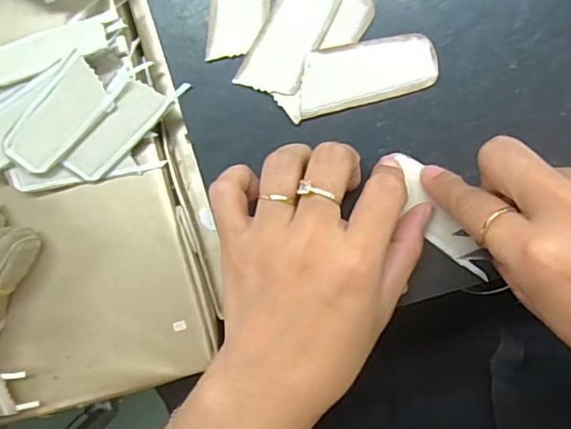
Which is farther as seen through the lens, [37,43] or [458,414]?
[458,414]

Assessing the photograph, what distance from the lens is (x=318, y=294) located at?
0.23 meters

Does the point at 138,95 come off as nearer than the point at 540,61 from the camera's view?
No

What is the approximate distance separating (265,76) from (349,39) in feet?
0.16

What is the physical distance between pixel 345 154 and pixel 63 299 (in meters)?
0.20

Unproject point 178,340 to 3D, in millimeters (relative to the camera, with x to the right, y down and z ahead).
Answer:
(-63, 74, 324)

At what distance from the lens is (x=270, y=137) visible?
11.28 inches

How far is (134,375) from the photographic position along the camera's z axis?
12.98 inches

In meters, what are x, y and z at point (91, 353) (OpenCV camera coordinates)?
(-0.115, 0.083, 0.333)

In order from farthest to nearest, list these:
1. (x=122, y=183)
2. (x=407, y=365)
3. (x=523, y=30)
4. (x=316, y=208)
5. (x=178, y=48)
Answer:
1. (x=407, y=365)
2. (x=122, y=183)
3. (x=178, y=48)
4. (x=523, y=30)
5. (x=316, y=208)

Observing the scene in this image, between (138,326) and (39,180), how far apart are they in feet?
0.33

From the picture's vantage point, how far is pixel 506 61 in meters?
0.26

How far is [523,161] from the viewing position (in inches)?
8.31

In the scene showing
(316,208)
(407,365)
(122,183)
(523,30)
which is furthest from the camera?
(407,365)

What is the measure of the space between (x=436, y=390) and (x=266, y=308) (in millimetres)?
186

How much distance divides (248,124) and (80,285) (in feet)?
0.47

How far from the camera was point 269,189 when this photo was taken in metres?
0.24

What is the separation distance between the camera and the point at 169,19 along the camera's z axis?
28.6cm

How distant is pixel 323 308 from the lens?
0.23m

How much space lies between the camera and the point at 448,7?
10.39 inches

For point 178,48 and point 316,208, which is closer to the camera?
point 316,208

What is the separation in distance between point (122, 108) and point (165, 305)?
0.379ft

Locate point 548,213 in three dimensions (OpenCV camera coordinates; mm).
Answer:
(103, 0, 203)
